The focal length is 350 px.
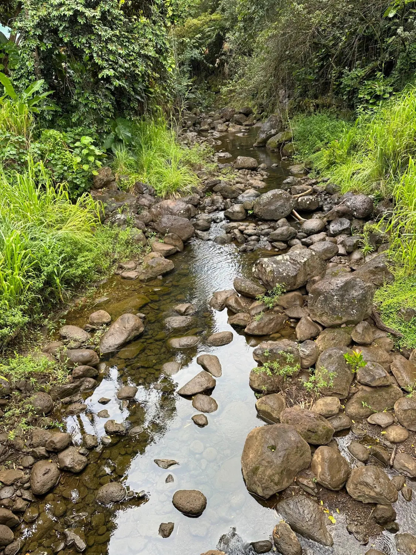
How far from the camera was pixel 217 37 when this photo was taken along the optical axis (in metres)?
17.8

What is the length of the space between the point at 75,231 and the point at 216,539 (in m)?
4.37

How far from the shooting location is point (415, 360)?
3666 millimetres

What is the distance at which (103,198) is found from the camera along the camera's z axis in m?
7.08

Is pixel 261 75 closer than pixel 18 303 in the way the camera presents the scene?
No

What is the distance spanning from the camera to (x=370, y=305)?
13.7ft

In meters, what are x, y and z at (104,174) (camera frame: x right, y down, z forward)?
(-2.15, -2.16, 7.39)

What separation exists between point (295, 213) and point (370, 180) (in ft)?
4.92

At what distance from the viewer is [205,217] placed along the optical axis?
769cm

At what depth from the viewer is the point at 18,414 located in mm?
3475

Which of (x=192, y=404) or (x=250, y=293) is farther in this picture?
(x=250, y=293)

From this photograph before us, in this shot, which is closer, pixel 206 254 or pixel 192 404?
pixel 192 404

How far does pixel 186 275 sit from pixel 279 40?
9052 mm

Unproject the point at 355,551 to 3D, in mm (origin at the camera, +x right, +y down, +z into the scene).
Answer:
(1031, 1916, 2480)

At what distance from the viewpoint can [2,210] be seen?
480cm

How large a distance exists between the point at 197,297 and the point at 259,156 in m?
7.33

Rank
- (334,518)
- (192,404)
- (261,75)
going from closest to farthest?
(334,518) → (192,404) → (261,75)

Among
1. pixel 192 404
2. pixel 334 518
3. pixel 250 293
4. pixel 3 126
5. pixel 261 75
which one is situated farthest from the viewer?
pixel 261 75

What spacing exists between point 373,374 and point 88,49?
24.3ft

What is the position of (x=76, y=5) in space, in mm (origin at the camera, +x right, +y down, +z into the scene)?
(-2384, -4925, 6410)

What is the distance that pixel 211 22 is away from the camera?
17.0 metres

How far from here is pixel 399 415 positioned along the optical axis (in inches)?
129

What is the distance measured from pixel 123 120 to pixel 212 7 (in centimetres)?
1423
